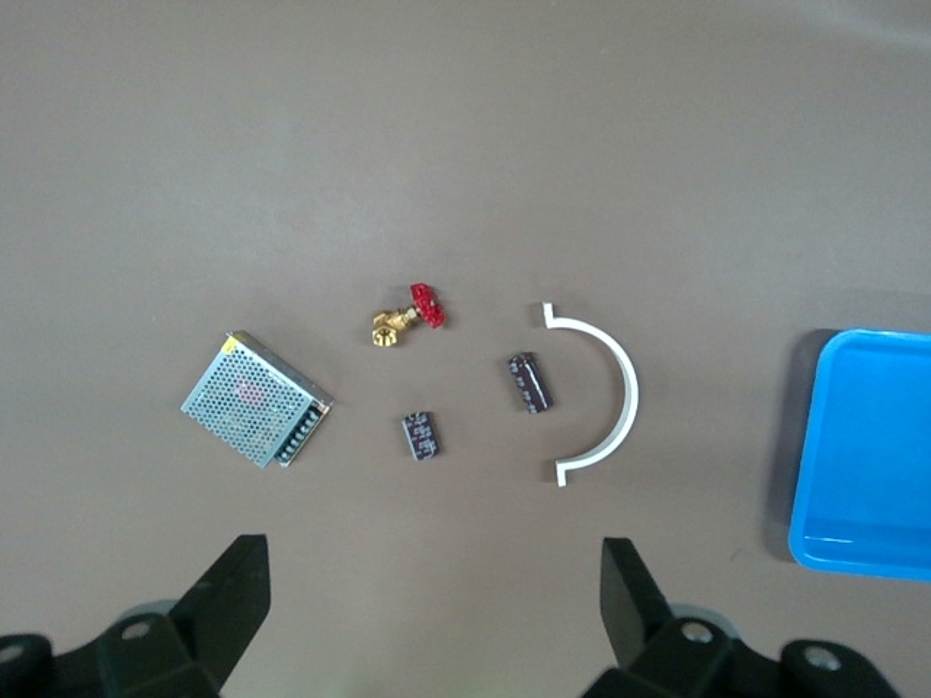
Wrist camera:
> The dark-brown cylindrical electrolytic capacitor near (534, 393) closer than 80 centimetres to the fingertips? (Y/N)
Y.
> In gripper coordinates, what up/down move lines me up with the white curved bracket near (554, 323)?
Up: 5.8 centimetres.
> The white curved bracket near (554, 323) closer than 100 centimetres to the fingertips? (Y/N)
Y.
